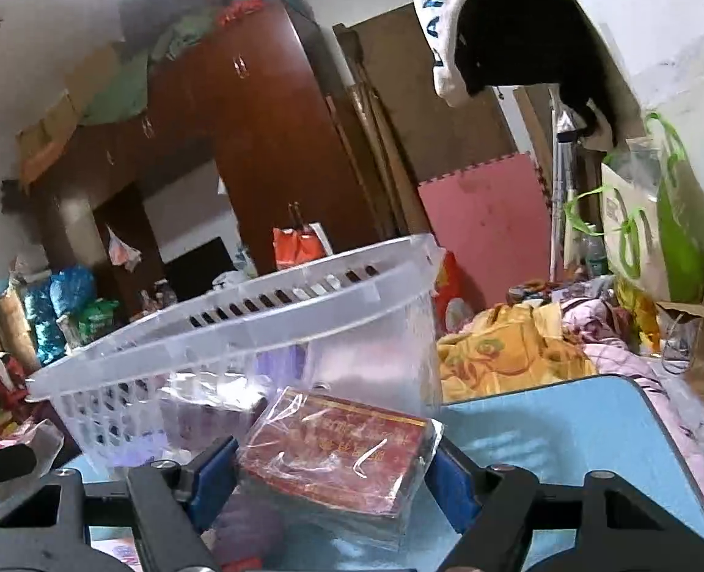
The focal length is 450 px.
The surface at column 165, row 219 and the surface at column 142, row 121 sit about 0.88 m from each other.
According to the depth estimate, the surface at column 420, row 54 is 2.62 m from the camera.
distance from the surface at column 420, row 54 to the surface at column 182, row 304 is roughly 2.73 m
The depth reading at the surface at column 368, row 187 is 2.48 m.
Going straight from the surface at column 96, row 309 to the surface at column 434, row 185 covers 2.47 m.
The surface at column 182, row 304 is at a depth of 0.42 m.
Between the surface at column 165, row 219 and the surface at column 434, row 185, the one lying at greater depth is the surface at column 165, row 219.
